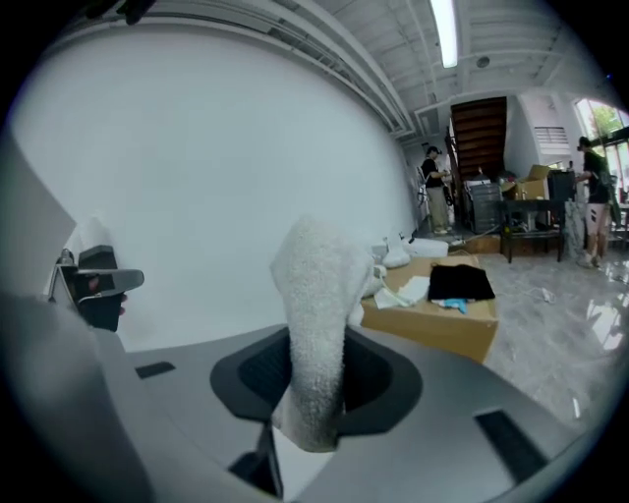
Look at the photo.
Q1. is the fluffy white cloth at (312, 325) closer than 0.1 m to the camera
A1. yes

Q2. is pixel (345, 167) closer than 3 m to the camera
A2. yes

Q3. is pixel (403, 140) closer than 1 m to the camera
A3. no

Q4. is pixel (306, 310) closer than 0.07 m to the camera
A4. no

